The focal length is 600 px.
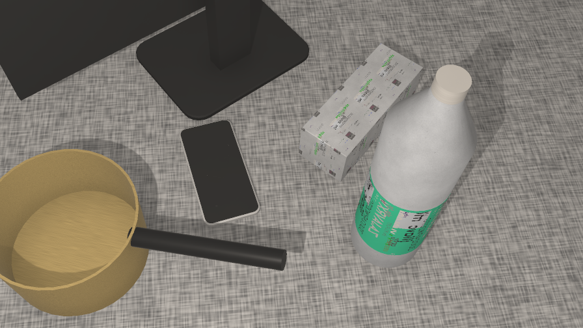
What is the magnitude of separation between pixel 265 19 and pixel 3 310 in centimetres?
54.5

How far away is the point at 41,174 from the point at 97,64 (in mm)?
233

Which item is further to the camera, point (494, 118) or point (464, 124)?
point (494, 118)

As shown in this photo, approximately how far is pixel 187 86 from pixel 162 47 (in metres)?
0.084

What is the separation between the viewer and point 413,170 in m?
0.547

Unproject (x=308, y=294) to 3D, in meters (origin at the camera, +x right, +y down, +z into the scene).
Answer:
(0.020, 0.156, 0.718)

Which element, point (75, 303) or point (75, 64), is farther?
point (75, 64)

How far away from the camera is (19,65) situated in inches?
26.16

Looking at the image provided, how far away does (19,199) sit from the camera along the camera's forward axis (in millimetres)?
714

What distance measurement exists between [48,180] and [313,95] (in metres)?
0.377

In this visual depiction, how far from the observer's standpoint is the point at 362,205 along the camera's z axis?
677 mm

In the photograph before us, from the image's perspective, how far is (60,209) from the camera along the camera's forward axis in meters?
0.755

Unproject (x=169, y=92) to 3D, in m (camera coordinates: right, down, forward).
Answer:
(-0.173, -0.101, 0.851)

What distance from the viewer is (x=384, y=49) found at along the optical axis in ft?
2.755

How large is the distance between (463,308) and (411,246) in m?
0.106

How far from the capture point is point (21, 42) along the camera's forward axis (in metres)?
0.645

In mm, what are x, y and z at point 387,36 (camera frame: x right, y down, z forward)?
(150, -200, 941)

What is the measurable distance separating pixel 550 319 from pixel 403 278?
179 mm

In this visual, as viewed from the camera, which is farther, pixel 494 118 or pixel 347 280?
pixel 494 118

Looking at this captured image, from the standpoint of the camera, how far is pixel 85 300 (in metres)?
0.657

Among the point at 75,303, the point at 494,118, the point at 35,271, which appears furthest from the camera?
the point at 494,118

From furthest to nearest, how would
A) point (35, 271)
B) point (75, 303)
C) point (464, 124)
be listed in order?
point (35, 271)
point (75, 303)
point (464, 124)

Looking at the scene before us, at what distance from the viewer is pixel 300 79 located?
88.8cm
